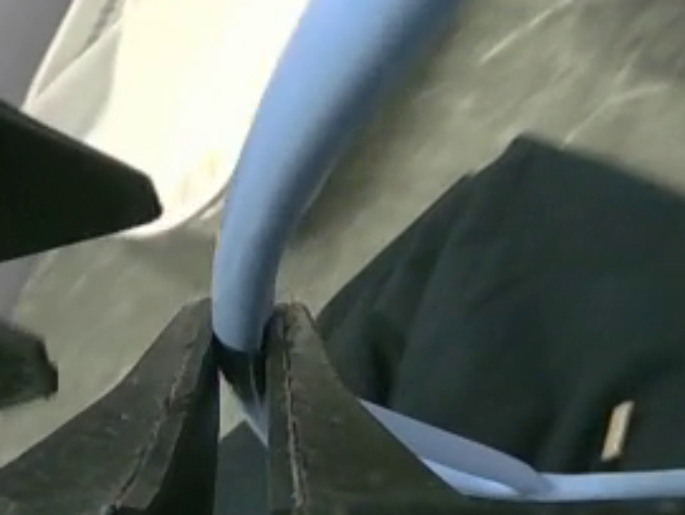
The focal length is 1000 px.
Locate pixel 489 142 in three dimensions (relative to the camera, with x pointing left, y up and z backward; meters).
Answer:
(-0.075, 0.060, -0.515)

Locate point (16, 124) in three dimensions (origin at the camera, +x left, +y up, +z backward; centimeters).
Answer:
(8.6, 3.5, -25.6)

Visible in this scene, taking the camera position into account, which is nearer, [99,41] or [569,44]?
[569,44]

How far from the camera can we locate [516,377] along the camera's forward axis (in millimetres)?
383

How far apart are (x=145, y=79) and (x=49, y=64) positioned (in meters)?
0.071

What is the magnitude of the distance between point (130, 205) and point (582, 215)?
0.203 metres

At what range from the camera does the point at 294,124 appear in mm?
83

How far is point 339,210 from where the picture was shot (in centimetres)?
56.3

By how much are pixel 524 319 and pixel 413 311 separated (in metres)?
0.082

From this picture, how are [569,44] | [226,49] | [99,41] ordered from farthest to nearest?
[99,41], [226,49], [569,44]

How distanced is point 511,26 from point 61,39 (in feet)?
1.003

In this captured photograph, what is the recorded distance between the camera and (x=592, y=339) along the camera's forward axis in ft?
1.236

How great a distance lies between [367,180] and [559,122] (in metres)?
0.115

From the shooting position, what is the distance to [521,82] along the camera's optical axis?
51.6 cm

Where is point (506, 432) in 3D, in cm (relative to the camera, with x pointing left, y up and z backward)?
(-6.0, -6.4, -37.3)

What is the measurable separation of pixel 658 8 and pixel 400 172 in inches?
6.09

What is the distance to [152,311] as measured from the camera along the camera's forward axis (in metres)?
0.633

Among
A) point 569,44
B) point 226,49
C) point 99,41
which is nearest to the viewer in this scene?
point 569,44

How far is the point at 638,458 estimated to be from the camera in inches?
13.74

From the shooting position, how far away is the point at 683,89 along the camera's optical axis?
0.458 meters

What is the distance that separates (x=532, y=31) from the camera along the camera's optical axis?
20.56 inches

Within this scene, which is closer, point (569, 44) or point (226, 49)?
point (569, 44)
